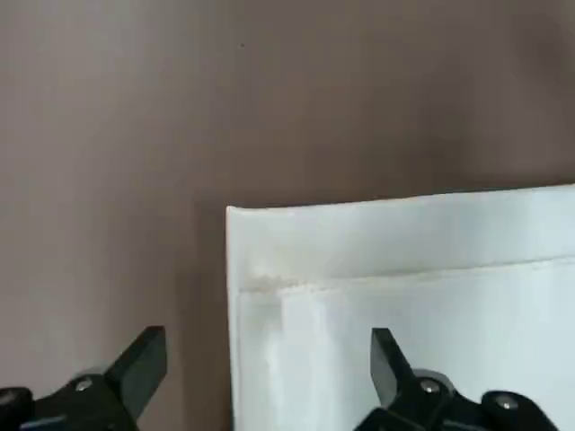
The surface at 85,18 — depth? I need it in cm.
21.4 cm, roughly.
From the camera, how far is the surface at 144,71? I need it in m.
That's 0.216 m.
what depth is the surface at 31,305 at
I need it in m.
Close to 0.197 m.
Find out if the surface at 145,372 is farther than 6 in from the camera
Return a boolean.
False
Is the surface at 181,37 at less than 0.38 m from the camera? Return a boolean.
True
